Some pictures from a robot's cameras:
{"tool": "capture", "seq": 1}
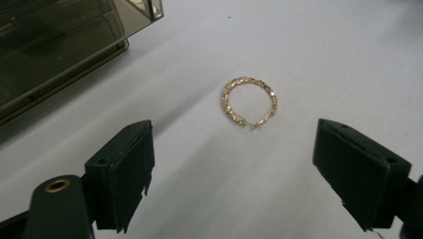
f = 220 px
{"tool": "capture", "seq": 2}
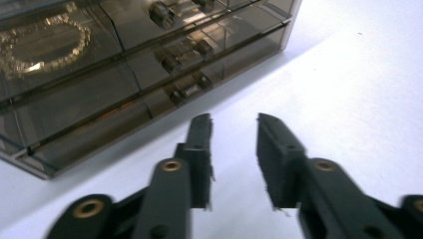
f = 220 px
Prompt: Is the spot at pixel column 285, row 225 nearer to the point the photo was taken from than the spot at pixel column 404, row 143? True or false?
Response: True

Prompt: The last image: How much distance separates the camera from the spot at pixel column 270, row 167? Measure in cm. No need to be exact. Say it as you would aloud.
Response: Eight centimetres

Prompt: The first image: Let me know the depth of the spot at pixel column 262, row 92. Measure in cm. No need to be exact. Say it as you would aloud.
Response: Seventeen centimetres

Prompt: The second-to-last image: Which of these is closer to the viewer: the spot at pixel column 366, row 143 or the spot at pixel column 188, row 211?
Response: The spot at pixel column 366, row 143

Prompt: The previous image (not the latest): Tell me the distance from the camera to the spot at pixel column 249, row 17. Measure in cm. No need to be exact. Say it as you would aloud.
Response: Twenty-one centimetres

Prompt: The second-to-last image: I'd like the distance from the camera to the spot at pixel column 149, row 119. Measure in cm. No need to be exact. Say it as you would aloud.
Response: Sixteen centimetres

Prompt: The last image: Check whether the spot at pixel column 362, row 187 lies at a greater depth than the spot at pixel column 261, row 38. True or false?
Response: False

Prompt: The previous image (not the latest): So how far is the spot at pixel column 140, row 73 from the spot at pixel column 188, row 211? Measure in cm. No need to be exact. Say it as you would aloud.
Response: Eleven centimetres

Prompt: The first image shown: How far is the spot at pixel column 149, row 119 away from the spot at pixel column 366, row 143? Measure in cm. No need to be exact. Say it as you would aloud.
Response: Thirteen centimetres

